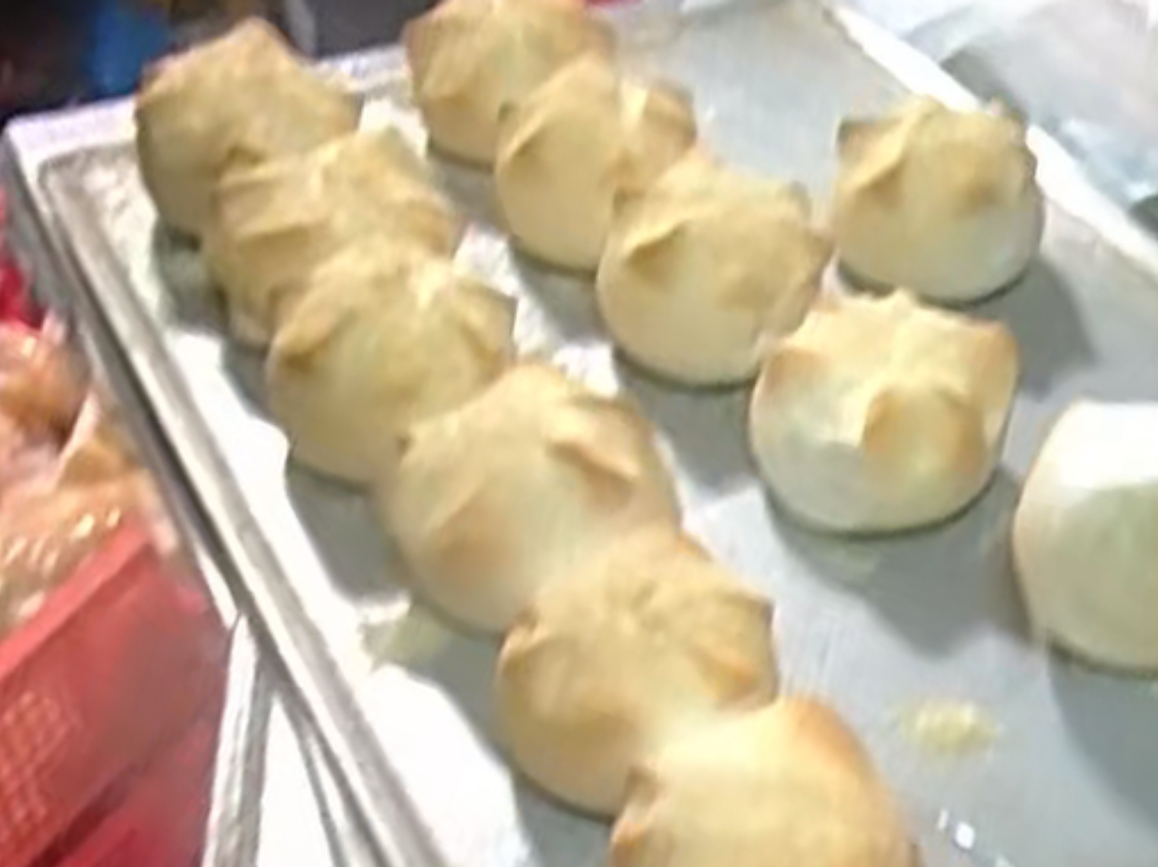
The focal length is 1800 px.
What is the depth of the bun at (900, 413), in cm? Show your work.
Endpoints: (748, 409), (1012, 409)
Actual span ≈ 7.7 cm
Apparent span = 1012 − 748 = 264 px
Depth = focal length × actual span ÷ apparent span = 1800 × 7.7 ÷ 264 = 52.5 cm
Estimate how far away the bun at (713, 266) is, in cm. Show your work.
Endpoints: (749, 169), (667, 379)
Actual span ≈ 7.1 cm
Apparent span = √((749 − 667)² + (379 − 169)²) = 225 px
Depth = focal length × actual span ÷ apparent span = 1800 × 7.1 ÷ 225 = 56.8 cm
